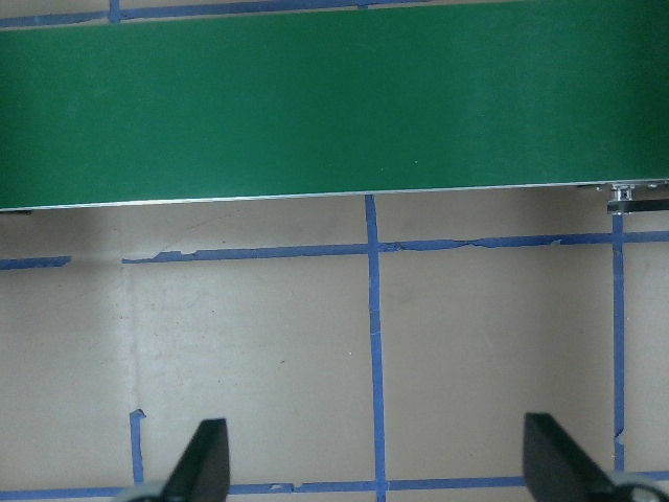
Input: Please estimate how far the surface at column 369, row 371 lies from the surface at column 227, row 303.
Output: 0.158 m
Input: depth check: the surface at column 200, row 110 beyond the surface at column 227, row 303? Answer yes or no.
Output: no
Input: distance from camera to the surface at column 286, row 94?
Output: 0.402 m
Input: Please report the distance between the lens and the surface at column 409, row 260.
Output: 0.479 m
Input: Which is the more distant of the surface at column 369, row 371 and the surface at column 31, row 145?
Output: the surface at column 369, row 371
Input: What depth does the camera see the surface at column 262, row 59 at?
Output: 0.402 m
